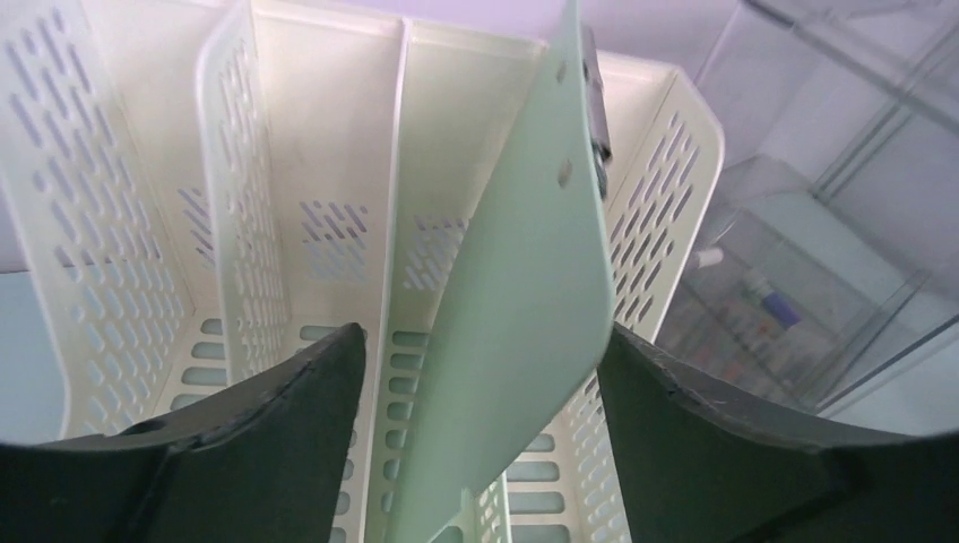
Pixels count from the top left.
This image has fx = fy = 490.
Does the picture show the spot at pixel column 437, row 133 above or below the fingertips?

above

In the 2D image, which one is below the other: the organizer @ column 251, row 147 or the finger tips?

the finger tips

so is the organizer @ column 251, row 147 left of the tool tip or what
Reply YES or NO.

YES

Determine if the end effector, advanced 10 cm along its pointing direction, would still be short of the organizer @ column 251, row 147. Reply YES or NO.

YES

